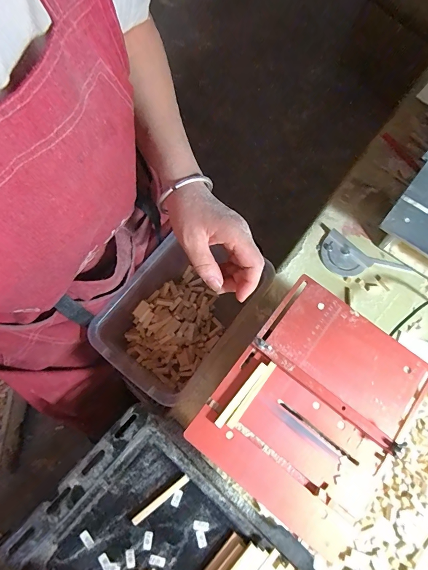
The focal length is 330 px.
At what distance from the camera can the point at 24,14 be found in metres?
0.19

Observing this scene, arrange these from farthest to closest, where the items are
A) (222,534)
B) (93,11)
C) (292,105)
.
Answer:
1. (292,105)
2. (222,534)
3. (93,11)

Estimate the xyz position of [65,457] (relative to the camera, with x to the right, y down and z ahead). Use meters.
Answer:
(-0.458, 0.534, 1.024)

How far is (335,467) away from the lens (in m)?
0.36

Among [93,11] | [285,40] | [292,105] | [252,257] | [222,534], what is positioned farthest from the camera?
[292,105]

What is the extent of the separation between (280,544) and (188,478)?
0.454 feet

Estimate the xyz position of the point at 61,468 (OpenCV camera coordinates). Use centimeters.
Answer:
(-46.5, 56.0, 101.2)

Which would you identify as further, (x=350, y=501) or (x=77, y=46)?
(x=350, y=501)

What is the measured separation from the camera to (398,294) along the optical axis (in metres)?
0.55

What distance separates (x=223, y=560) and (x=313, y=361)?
0.28m

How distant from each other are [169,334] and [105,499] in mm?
248

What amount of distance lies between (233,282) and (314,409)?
17.0 cm

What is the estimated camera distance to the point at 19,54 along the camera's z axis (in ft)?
0.65

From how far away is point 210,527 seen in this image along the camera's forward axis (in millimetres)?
437

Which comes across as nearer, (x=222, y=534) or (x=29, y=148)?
(x=29, y=148)

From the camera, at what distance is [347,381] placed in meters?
0.39

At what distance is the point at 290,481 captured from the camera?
35.2 cm

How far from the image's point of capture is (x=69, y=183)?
0.849 ft

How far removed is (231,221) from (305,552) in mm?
423

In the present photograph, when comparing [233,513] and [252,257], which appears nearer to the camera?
[252,257]

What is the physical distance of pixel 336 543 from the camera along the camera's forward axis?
33.8 centimetres

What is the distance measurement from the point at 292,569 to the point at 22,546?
0.33 meters

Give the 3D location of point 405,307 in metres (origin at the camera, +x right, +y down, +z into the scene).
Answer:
(0.312, 0.037, 0.540)
